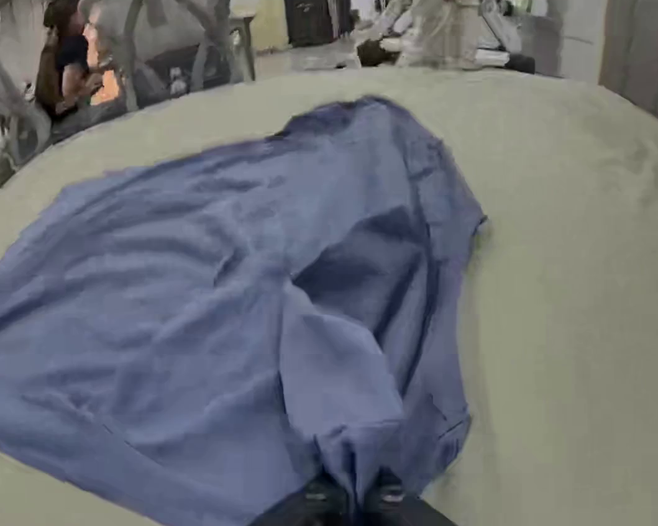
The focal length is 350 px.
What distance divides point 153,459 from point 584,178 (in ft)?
1.454

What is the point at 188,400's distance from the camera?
0.553 feet

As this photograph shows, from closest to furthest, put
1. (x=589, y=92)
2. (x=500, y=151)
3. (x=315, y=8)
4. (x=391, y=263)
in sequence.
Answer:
(x=391, y=263) < (x=500, y=151) < (x=589, y=92) < (x=315, y=8)

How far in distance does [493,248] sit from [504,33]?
9.602 ft

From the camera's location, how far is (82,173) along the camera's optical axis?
0.602 meters

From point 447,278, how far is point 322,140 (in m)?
0.277

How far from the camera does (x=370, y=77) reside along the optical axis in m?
0.774

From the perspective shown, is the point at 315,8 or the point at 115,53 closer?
the point at 115,53

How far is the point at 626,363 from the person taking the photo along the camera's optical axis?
5.82 inches

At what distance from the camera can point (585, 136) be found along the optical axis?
1.351 ft

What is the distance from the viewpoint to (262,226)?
0.270m

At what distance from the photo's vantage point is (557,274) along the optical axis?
20.9 centimetres

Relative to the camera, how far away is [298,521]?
69mm

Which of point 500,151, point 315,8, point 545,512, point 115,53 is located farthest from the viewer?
point 315,8

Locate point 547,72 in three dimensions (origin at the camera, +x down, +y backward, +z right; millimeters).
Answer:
(-1730, -2418, 1806)

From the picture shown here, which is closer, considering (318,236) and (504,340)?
(504,340)

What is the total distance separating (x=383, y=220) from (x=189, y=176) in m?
0.257

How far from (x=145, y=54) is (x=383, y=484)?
1.386 metres

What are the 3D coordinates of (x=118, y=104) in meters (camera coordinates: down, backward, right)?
(-0.847, -1.539, -1.087)

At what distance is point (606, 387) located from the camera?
0.141 m

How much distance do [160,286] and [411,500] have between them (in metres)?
0.220

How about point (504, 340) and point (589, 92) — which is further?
point (589, 92)

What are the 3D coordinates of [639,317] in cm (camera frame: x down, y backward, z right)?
(2.8, -17.0, 20.3)
